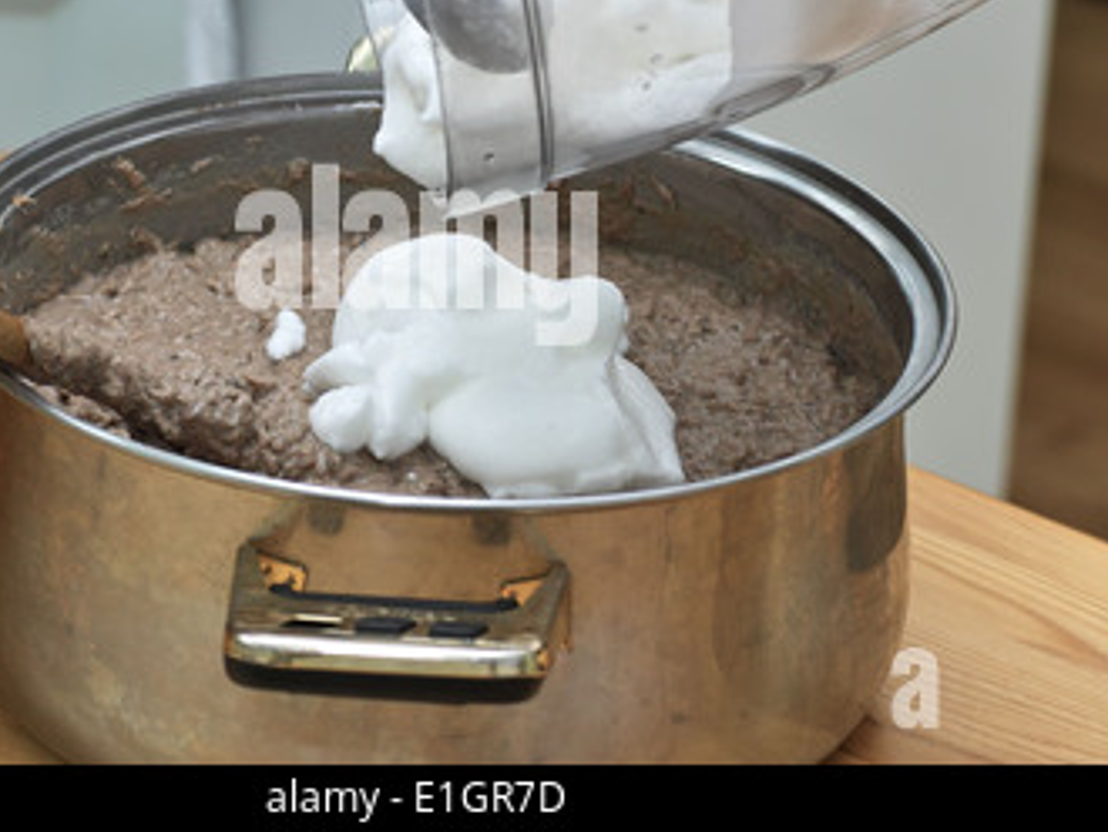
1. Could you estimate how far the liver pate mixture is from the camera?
approximately 79.8 centimeters
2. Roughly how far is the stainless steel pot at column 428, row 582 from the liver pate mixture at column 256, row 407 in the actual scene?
approximately 12.6 centimeters
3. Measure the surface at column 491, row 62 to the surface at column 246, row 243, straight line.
approximately 21.1 centimeters
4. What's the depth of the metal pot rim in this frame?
approximately 88.1 centimeters
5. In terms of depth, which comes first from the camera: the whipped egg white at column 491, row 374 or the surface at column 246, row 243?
the whipped egg white at column 491, row 374
